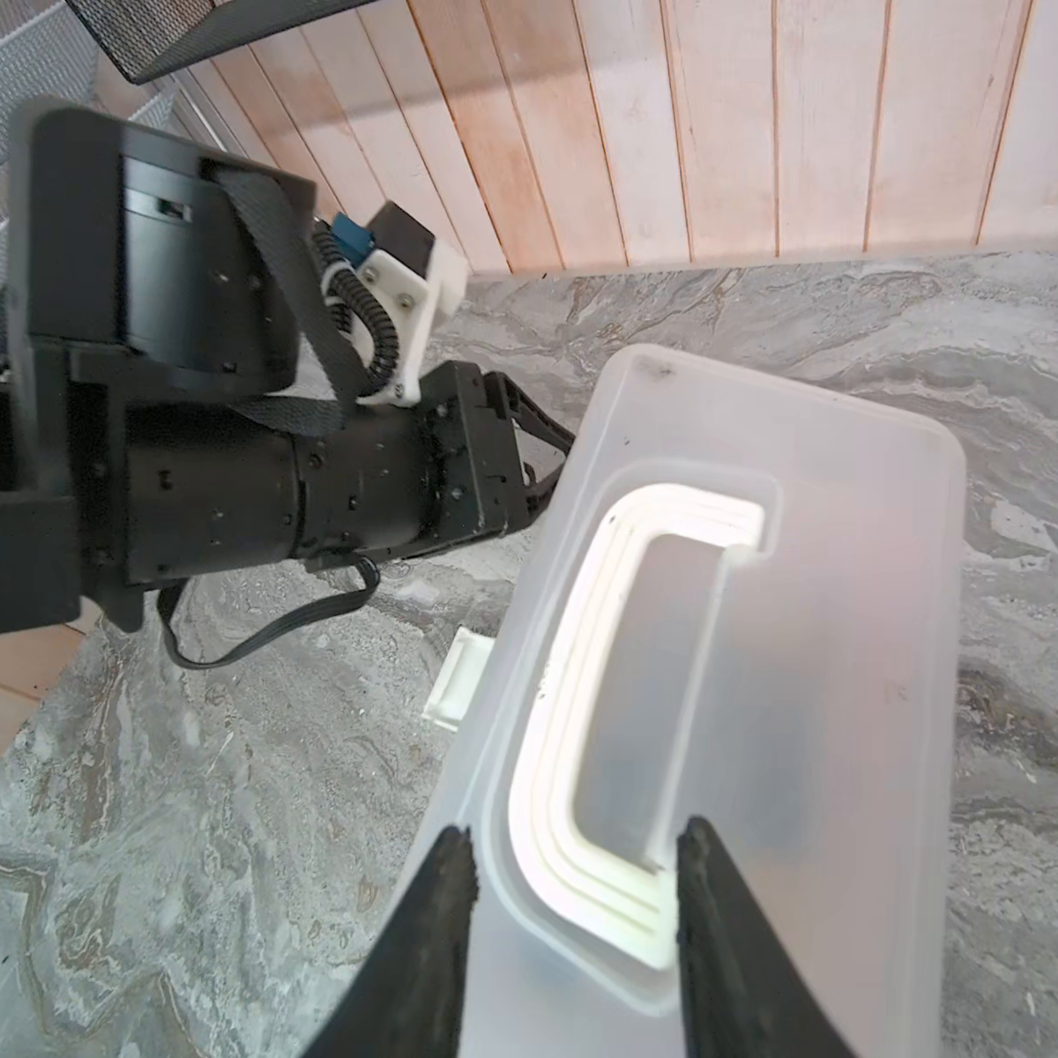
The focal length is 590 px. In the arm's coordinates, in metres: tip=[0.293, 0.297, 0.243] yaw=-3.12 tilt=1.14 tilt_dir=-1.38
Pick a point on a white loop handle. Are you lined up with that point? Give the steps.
White loop handle: at (552, 697)
Going straight down, the gripper lands at: (601, 880)
Error right in the image: about -0.008 m
Error up in the image: about 0.033 m
Image right, in the arm's axes = (cos(yaw), sin(yaw)) = (cos(-3.12), sin(-3.12)) = (-1.000, -0.022)
Image up, in the arm's axes = (-sin(yaw), cos(yaw)) = (0.022, -1.000)
Move = error right * image right + error up * image up = -0.008 * (-1.000, -0.022) + 0.033 * (0.022, -1.000) = (0.009, -0.033) m
Target = tip + move = (0.293, 0.297) + (0.009, -0.033) = (0.302, 0.264) m
Distance to move = sqrt(0.009^2 + (-0.033)^2) = 0.034 m
Lined up (within 0.02 m)? 0.034 >= 0.02, so no
